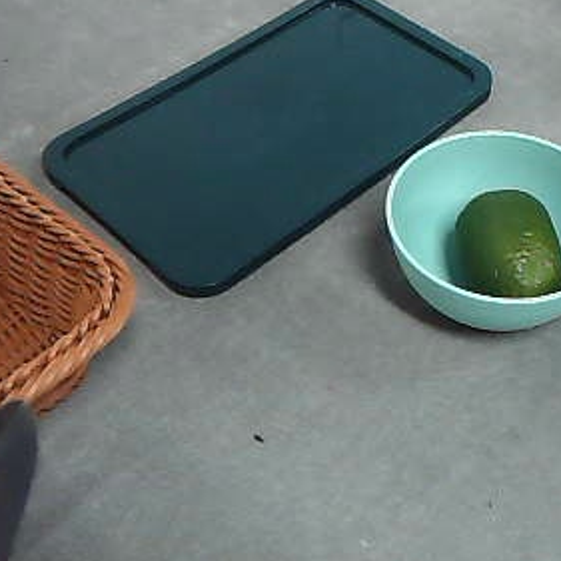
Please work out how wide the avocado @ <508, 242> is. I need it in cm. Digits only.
5.0
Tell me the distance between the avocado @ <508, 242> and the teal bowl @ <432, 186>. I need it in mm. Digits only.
63
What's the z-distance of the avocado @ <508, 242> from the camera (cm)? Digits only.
46.1
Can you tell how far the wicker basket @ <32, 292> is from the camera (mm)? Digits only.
464
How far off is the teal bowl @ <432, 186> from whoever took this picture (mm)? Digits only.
504
